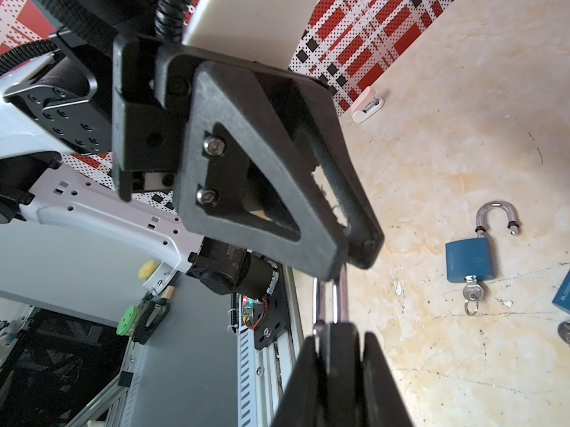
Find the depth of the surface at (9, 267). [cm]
About 87.7 centimeters
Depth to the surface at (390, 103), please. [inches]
About 20.5 inches
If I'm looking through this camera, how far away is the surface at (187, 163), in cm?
About 12.9 centimeters
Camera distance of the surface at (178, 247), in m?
About 0.434 meters
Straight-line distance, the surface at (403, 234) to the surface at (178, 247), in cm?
About 30.3 centimeters
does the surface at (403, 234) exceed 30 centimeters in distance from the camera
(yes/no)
Yes
